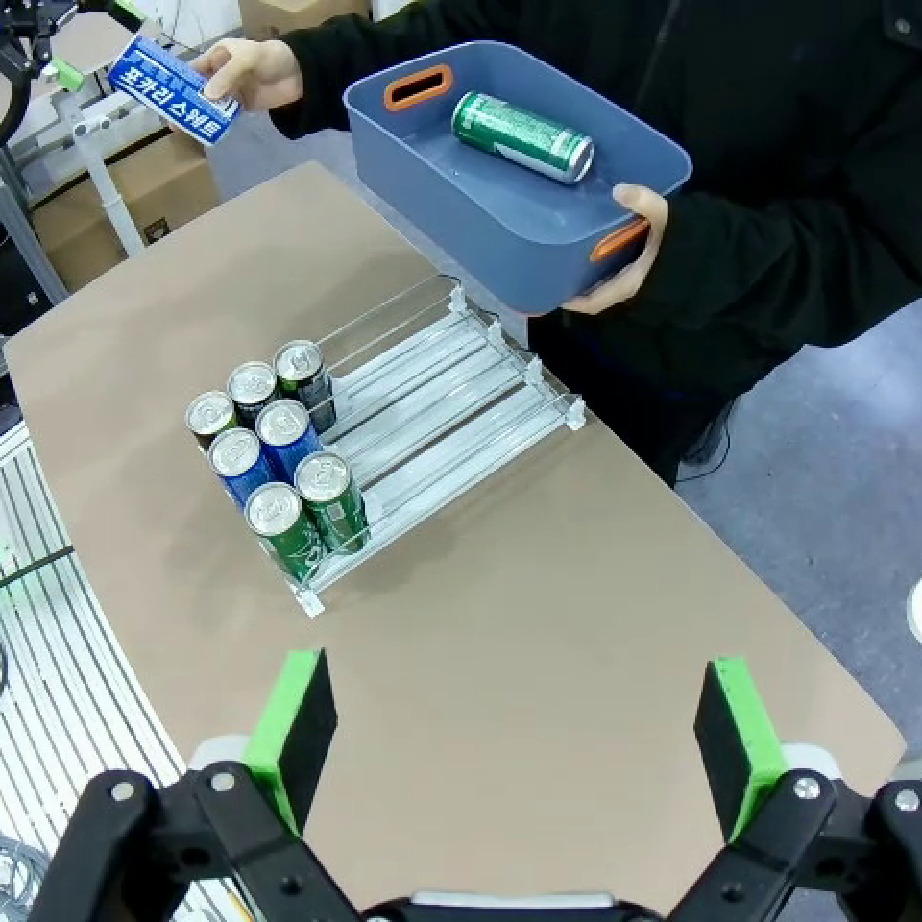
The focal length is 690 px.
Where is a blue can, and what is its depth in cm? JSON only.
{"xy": [285, 427], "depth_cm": 62.6}
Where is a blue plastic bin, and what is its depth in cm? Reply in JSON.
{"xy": [525, 260], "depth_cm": 49.9}
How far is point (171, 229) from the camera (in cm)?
190.8
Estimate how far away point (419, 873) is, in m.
0.57
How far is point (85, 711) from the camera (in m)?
0.74
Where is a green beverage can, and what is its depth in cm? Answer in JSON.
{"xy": [277, 517], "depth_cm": 58.3}
